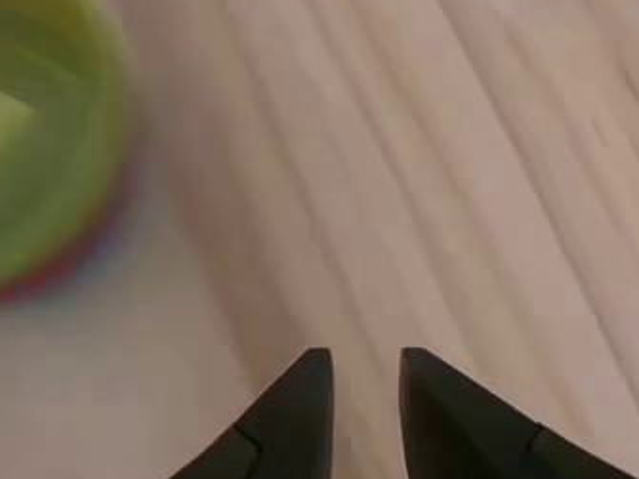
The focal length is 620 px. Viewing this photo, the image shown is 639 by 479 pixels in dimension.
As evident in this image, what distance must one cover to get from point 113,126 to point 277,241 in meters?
0.089

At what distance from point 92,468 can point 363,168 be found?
16.1 cm

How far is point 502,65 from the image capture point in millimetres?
288

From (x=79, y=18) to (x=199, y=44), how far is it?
8.7cm

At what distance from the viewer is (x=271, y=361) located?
0.243 m

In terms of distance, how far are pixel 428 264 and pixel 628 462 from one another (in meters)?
0.115

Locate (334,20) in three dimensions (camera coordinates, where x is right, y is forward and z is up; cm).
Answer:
(0.7, 28.4, 9.9)

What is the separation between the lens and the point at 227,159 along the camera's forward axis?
0.860ft

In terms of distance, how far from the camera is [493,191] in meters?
0.271

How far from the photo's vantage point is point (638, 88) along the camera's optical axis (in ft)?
0.962

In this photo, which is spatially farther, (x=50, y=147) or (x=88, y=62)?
(x=50, y=147)

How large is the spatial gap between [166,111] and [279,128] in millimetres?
48

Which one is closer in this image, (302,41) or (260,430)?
(260,430)

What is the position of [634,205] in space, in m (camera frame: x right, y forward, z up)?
(0.141, 0.277, 0.015)

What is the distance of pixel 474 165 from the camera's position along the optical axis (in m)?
0.273

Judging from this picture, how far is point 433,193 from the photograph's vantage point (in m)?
0.268

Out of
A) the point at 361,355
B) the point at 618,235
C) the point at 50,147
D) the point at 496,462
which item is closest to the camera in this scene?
the point at 496,462

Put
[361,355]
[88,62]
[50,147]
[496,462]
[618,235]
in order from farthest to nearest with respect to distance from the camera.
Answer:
[618,235], [361,355], [50,147], [88,62], [496,462]

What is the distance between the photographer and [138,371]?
0.778 feet

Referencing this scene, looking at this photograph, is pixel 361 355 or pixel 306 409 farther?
pixel 361 355

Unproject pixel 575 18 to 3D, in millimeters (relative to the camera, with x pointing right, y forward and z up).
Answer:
(122, 299, 106)

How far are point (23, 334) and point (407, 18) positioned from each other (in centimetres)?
21.4

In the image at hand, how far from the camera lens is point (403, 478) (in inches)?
9.36
